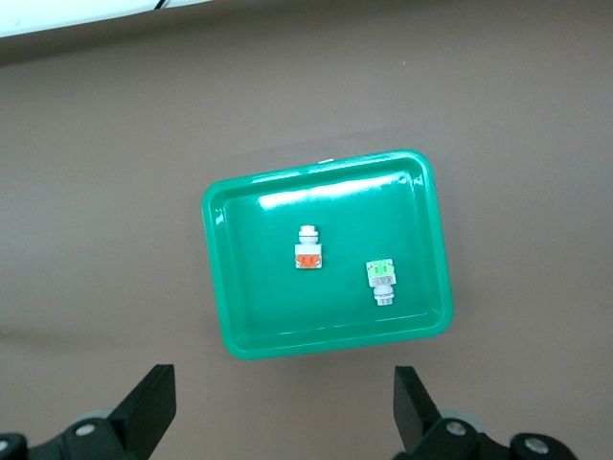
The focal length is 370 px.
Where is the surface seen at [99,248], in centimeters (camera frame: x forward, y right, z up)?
(58.0, -33.1, -2.3)

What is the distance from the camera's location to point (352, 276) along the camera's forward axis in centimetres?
54.7

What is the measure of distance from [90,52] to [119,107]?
0.099m

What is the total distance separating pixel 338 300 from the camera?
1.803ft

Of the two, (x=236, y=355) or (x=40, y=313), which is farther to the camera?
(x=40, y=313)

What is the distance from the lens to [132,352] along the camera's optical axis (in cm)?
57.9

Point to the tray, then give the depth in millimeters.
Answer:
(326, 326), 552 millimeters

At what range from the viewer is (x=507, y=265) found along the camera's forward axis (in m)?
0.530

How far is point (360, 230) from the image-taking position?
1.789 feet

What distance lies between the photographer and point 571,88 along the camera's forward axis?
1.698 feet

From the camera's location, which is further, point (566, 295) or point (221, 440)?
point (221, 440)

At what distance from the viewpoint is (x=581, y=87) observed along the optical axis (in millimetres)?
517

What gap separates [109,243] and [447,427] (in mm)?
592

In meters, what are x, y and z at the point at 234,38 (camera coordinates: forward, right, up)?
(0.556, -0.113, 0.294)

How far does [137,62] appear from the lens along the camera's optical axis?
1.865ft

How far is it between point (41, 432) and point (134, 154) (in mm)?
471

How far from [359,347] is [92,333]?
0.420m
